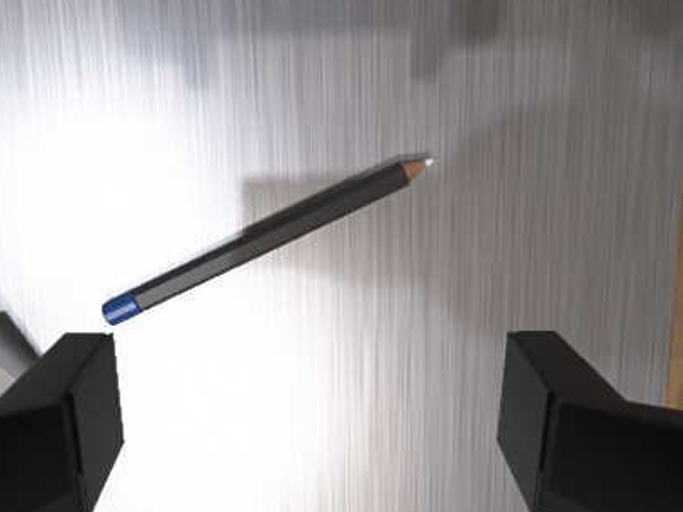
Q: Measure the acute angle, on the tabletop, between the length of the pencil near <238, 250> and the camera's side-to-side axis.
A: Roughly 25 deg.
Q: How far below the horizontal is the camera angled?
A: Roughly 76 deg.
